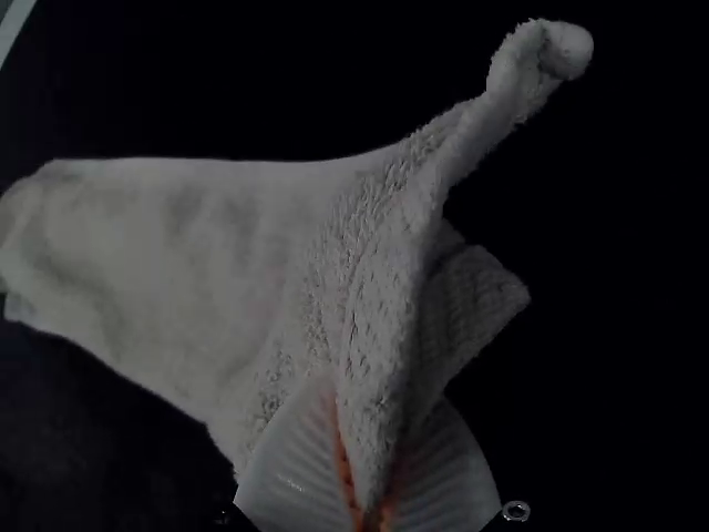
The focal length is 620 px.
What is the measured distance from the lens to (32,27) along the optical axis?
545 mm

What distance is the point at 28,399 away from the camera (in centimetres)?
36.2

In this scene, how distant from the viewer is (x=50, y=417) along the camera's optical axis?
342 millimetres

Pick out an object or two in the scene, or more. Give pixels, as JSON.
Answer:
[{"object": "towel", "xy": [211, 254]}]

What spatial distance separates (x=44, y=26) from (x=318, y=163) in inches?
18.59

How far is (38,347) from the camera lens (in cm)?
36.3

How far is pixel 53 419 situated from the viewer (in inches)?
13.38

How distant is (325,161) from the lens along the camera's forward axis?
25.9 centimetres

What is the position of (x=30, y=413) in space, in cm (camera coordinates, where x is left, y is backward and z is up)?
(23.2, -35.7, -9.5)

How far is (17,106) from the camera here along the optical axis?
1.599 ft

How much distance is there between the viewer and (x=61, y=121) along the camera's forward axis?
0.415 metres

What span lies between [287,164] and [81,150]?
20.8 cm

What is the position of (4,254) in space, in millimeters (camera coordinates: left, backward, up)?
(230, -330, 15)
